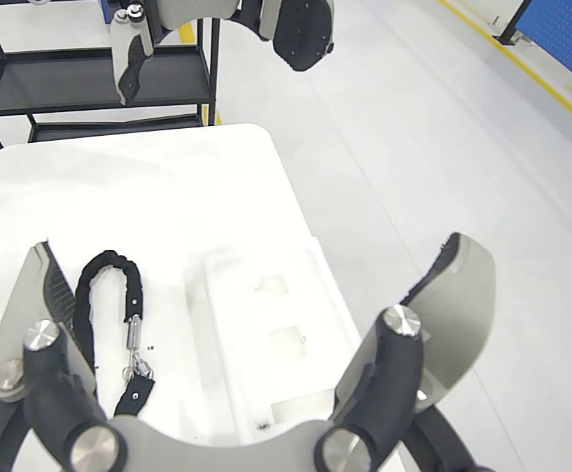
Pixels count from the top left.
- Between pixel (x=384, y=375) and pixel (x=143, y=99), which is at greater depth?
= pixel (x=143, y=99)
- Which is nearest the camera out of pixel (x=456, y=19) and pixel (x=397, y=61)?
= pixel (x=397, y=61)
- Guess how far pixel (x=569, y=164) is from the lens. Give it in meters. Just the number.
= 2.03
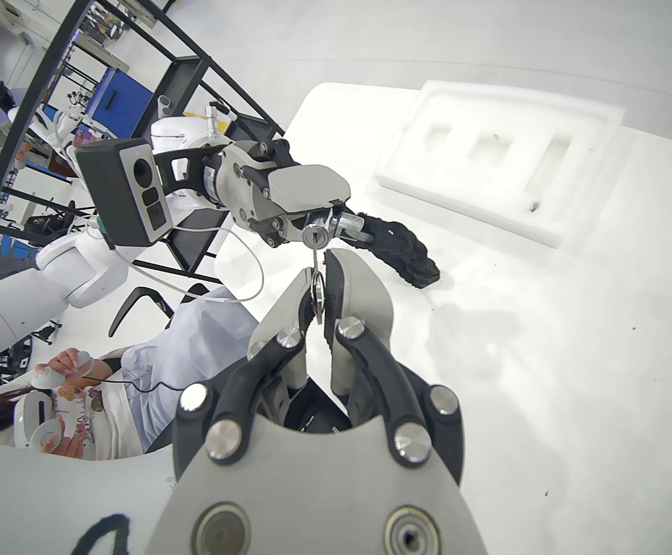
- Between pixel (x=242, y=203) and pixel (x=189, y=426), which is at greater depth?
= pixel (x=242, y=203)
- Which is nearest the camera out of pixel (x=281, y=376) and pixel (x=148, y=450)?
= pixel (x=281, y=376)
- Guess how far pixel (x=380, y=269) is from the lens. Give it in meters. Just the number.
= 0.46
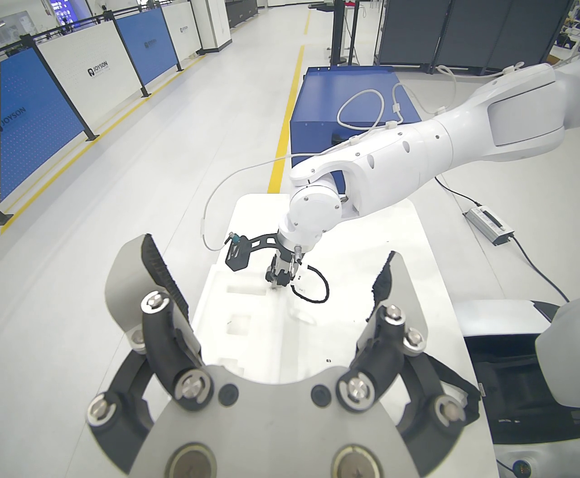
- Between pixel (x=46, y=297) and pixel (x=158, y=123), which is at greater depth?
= pixel (x=158, y=123)
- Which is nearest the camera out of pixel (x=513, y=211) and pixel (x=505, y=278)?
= pixel (x=505, y=278)
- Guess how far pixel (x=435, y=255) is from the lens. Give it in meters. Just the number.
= 1.25
